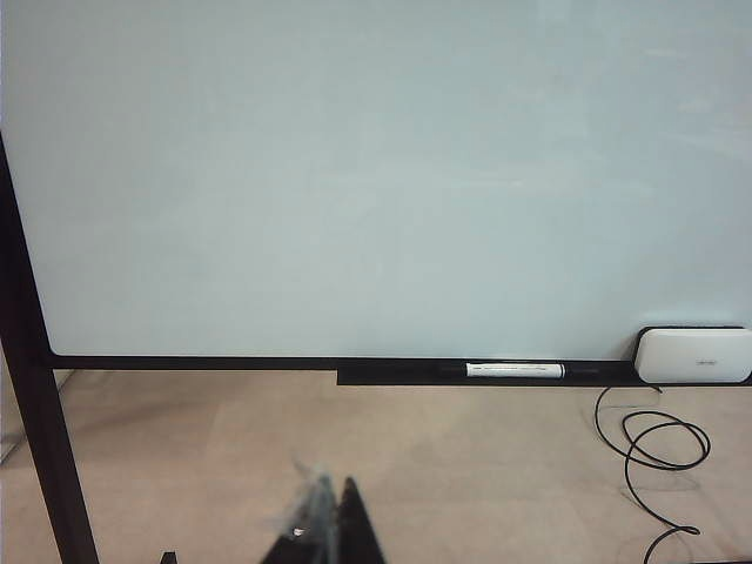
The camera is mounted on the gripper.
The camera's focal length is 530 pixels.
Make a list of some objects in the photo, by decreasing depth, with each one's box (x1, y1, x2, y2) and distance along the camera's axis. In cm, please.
1. white device: [466, 363, 564, 378]; 57.7 cm
2. white device: [634, 328, 752, 384]; 56.8 cm
3. whiteboard: [2, 0, 752, 360]; 50.9 cm

